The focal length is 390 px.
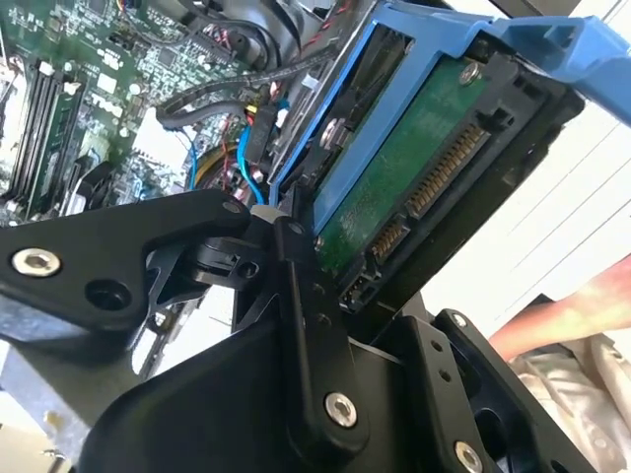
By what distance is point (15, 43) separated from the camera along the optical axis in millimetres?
312

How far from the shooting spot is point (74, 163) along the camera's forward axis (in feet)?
1.18

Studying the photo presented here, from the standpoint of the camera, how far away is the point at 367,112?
5.57 inches

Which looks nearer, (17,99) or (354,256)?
(354,256)

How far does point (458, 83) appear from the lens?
0.321 feet

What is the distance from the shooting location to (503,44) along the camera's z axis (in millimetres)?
92

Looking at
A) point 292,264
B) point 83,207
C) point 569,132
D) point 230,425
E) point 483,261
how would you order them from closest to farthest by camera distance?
point 230,425
point 292,264
point 83,207
point 569,132
point 483,261

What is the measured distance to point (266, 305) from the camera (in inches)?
3.80

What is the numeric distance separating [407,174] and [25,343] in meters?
0.09

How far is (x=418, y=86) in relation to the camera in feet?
0.37

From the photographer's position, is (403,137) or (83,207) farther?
(83,207)

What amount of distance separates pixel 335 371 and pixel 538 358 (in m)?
0.83

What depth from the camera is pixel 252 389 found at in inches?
2.70

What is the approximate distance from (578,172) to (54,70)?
47.6 cm

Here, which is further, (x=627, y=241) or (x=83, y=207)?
(x=627, y=241)

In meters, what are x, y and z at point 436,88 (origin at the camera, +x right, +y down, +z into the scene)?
(0.034, -0.040, 0.107)

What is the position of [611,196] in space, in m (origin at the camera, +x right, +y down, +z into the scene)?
(0.300, -0.038, 0.390)

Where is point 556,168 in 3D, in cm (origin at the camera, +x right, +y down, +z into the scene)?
(23.5, -6.5, 37.4)

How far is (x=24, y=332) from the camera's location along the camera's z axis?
0.202 ft

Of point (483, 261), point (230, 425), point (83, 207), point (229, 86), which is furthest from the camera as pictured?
point (483, 261)

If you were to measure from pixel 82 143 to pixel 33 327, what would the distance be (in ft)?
1.15

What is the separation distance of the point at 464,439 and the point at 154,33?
0.34 metres

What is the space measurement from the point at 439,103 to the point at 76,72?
335 mm
